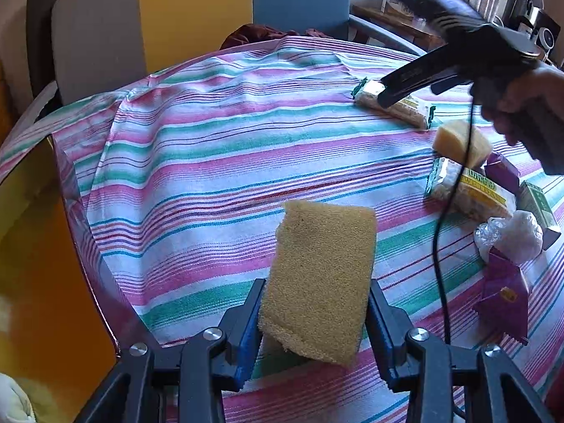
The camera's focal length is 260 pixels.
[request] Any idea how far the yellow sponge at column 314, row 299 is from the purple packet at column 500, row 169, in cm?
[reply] 25.4 centimeters.
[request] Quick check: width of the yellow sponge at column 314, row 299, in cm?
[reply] 4.0 centimeters.
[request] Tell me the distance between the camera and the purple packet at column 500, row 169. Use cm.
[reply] 22.3 centimeters.
